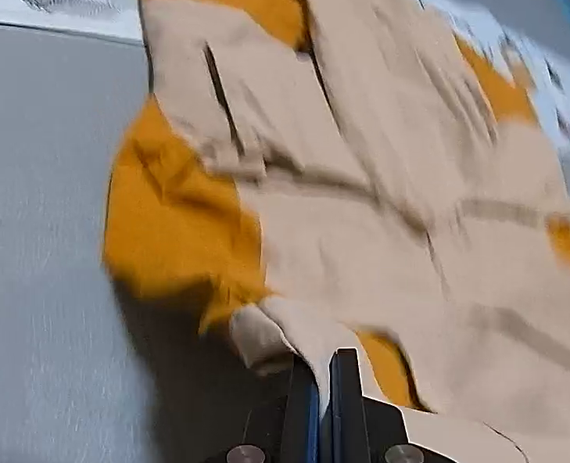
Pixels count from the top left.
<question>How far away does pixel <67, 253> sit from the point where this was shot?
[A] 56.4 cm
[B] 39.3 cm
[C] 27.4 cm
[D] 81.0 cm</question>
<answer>[C] 27.4 cm</answer>
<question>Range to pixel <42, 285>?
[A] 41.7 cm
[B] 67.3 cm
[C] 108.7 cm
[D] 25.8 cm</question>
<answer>[D] 25.8 cm</answer>
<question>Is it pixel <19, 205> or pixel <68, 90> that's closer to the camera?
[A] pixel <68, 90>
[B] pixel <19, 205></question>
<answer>[B] pixel <19, 205></answer>
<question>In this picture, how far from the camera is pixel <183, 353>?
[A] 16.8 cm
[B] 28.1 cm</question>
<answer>[B] 28.1 cm</answer>
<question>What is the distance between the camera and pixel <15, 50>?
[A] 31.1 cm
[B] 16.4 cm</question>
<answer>[A] 31.1 cm</answer>
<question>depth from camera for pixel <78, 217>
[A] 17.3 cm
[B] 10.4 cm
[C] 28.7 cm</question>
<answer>[C] 28.7 cm</answer>
